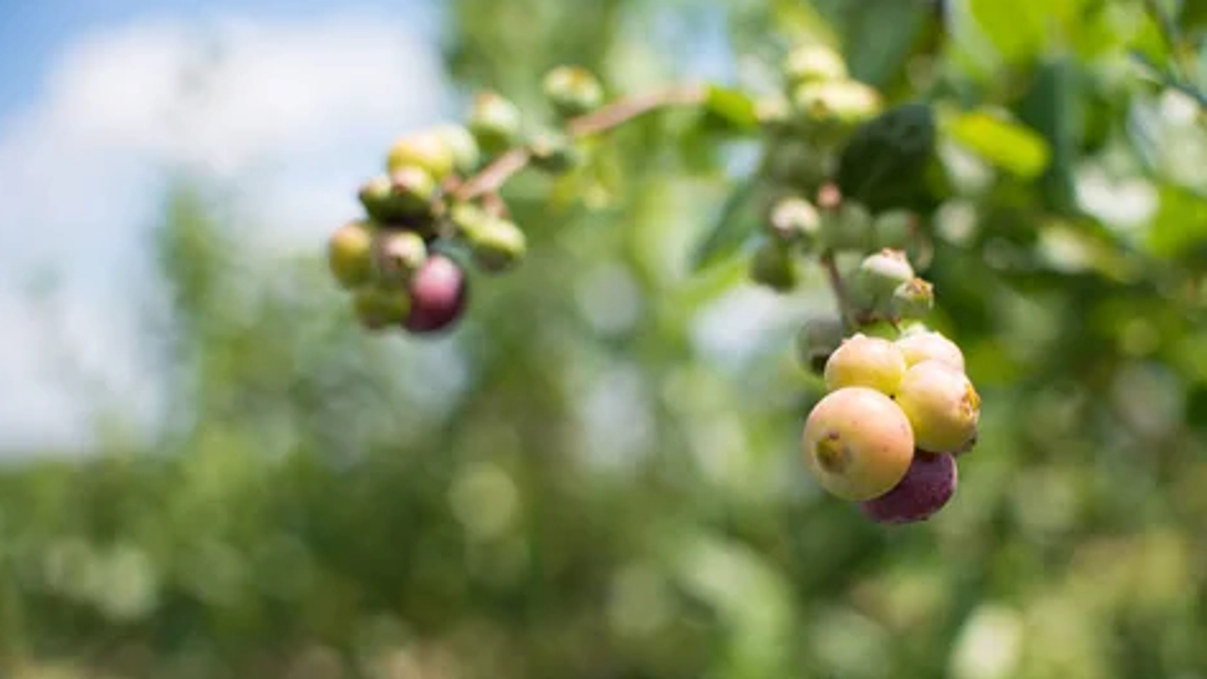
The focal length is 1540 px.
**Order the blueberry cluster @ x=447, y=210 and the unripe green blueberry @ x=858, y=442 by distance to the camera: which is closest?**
unripe green blueberry

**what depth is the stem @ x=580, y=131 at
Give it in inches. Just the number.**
9

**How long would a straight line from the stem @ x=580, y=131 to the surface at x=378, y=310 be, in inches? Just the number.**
2

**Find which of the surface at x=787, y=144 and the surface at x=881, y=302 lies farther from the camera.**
surface at x=787, y=144

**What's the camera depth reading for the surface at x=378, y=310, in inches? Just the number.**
8

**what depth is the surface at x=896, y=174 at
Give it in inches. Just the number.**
8

